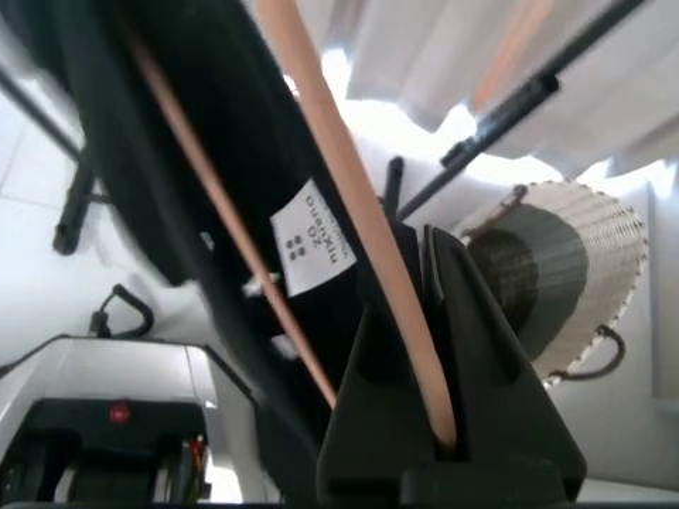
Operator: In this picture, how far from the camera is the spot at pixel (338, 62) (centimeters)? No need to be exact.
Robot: Roughly 110 centimeters
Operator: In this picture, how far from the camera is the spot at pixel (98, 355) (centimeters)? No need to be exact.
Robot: Roughly 88 centimeters
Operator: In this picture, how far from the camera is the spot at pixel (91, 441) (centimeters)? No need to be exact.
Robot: Roughly 82 centimeters
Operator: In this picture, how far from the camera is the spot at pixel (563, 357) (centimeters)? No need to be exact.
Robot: Roughly 80 centimeters
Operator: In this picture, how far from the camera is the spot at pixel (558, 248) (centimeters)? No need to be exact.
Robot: Roughly 103 centimeters
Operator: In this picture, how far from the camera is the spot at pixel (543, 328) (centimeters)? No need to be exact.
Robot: Roughly 99 centimeters
